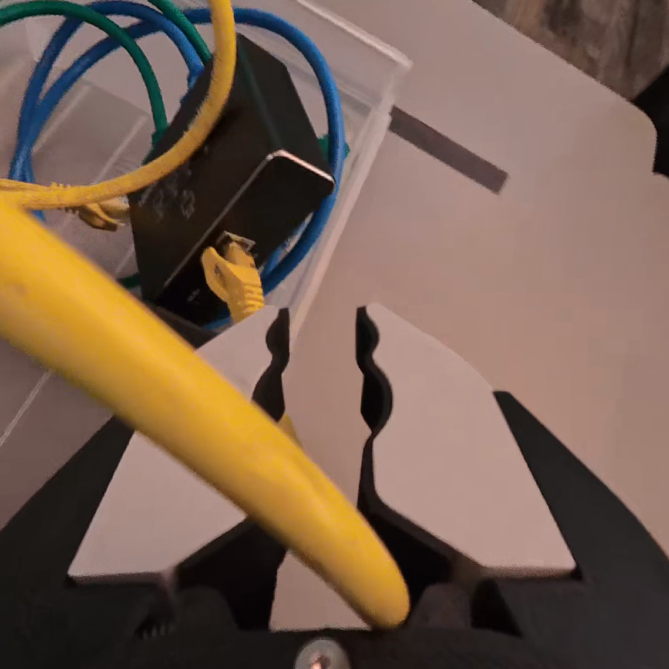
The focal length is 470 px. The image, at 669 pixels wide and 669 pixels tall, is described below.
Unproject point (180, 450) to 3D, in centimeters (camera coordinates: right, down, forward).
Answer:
(-1.4, 1.0, 4.2)

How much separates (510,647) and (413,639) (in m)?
0.011

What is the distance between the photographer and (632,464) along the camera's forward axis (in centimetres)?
31.9

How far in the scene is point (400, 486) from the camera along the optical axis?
0.076 meters

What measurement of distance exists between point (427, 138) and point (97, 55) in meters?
0.215

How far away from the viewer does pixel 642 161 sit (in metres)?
0.406

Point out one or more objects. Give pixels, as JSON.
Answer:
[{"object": "yellow cord", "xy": [40, 282]}]

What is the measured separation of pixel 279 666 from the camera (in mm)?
50

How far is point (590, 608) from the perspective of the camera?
59 millimetres

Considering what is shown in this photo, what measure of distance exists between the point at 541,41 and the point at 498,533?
201.8 cm

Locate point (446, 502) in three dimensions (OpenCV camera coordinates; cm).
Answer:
(1.7, 2.6, 7.3)

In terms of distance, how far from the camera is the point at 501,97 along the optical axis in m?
0.379

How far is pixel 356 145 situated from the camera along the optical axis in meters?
0.209

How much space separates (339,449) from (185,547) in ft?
0.607

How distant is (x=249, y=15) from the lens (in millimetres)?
171
